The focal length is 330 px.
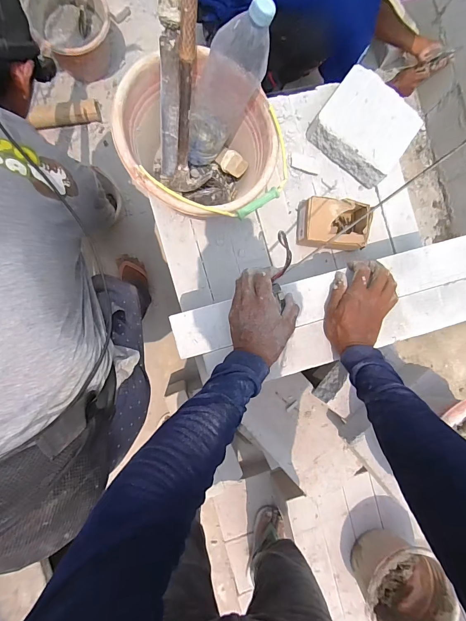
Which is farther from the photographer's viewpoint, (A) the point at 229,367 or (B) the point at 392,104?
(B) the point at 392,104

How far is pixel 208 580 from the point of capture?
2.241 ft

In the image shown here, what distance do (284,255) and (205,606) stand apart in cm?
70.7

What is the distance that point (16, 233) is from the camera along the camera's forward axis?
0.425 metres

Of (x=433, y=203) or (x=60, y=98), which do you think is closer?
(x=60, y=98)

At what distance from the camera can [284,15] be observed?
927 mm

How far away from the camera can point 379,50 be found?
1233 millimetres

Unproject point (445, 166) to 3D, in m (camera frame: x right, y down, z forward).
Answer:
(0.860, -0.583, 1.337)

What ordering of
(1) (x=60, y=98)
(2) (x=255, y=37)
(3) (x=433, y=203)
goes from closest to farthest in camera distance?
(2) (x=255, y=37) < (1) (x=60, y=98) < (3) (x=433, y=203)

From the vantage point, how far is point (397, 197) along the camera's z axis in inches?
31.02

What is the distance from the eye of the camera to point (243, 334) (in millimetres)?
474

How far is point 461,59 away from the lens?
117.4 centimetres

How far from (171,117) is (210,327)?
39.3cm

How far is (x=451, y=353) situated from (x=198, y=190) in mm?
1283

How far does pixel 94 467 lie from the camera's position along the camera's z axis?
42.9cm

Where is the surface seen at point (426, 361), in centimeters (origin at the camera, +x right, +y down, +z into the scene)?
(80.6, 21.0, 137.5)

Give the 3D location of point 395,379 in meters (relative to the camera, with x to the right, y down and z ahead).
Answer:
(0.227, 0.096, 0.463)

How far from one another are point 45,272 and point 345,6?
104.2cm

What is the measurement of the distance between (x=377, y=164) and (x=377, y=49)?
2.850 ft

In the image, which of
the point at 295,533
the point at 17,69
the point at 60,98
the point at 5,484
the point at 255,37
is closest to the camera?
the point at 5,484

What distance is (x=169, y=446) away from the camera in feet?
1.101

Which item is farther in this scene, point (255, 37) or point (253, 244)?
point (253, 244)

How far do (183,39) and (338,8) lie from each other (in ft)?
2.137
